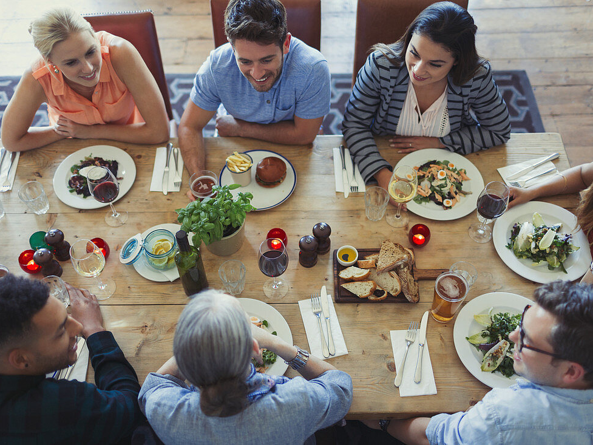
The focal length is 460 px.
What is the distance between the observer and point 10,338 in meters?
1.22

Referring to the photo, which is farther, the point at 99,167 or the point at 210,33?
the point at 210,33

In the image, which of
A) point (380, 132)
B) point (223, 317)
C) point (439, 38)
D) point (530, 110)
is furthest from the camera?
point (530, 110)

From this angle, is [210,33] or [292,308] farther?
[210,33]

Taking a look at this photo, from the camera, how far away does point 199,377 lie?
1.09m

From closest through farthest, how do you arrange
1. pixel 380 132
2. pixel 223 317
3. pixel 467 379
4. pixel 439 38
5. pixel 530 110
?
1. pixel 223 317
2. pixel 467 379
3. pixel 439 38
4. pixel 380 132
5. pixel 530 110

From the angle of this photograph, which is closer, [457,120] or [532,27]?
[457,120]

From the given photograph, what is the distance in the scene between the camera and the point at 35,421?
1.25 meters

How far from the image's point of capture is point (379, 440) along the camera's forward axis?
161cm

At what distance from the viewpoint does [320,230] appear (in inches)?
65.2

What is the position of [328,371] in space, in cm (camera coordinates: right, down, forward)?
(10, 45, 141)

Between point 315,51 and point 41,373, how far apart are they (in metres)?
1.61

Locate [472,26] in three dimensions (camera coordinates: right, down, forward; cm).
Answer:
(68, -75, 178)

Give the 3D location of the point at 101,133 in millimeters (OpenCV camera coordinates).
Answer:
(-859, -393, 2033)

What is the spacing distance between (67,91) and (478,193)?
5.96ft

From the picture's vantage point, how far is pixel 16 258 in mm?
1714

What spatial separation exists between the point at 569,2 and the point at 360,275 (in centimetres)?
401

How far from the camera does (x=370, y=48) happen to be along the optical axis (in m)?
2.27

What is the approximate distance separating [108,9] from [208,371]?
4072 millimetres

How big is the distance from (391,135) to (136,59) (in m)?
1.18

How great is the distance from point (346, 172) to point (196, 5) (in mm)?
3131

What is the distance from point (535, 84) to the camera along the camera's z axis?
11.9 ft

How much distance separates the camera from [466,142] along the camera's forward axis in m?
1.95
